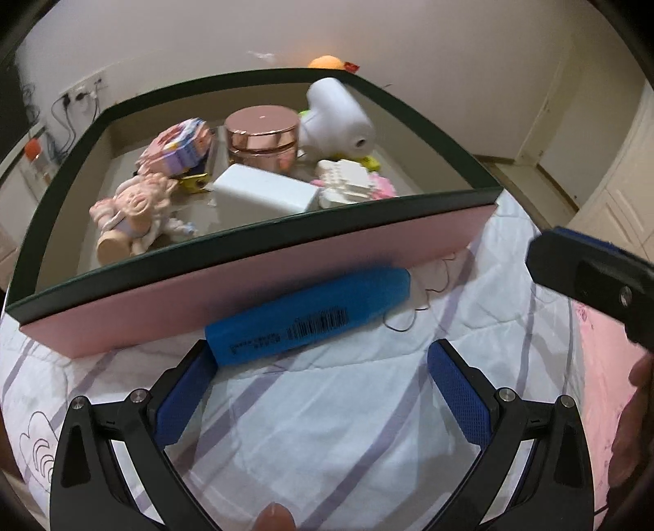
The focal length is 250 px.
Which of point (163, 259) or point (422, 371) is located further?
point (422, 371)

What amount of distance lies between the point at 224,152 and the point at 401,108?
160 millimetres

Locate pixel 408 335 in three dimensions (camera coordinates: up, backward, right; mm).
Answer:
(-35, -124, 46)

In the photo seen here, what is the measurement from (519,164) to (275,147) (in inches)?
130.39

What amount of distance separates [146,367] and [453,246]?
0.193 meters

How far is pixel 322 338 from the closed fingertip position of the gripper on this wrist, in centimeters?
1.1

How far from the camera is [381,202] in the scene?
0.092 metres

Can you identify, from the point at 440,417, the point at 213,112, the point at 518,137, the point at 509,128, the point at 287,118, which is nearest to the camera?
the point at 440,417

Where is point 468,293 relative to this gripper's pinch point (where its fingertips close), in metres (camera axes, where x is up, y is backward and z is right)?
(0.019, -0.012, 0.095)

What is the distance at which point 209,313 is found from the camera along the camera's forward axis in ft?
0.335

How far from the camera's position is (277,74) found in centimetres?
21.1

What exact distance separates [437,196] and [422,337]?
7.3 centimetres

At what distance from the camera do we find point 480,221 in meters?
0.139

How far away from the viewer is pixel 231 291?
0.096m

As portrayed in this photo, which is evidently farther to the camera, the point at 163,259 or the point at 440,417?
the point at 440,417

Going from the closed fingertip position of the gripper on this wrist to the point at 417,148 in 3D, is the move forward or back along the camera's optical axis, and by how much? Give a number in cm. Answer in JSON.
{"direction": "forward", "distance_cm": 5.0}

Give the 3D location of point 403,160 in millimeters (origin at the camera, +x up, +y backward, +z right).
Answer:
(96, -199, 72)

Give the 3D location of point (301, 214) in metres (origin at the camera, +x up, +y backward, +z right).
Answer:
(0.018, -0.082, -0.007)

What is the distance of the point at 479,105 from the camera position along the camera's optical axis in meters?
1.299

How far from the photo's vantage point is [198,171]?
0.490ft

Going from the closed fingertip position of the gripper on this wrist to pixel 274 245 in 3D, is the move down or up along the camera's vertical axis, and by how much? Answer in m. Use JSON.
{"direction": "up", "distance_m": 0.043}

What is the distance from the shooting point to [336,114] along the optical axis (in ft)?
0.471

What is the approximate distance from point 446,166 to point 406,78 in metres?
1.350

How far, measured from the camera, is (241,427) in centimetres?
9.0

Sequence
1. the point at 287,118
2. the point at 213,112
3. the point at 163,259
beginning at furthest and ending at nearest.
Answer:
the point at 213,112 > the point at 287,118 > the point at 163,259

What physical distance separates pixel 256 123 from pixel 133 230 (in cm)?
8.7
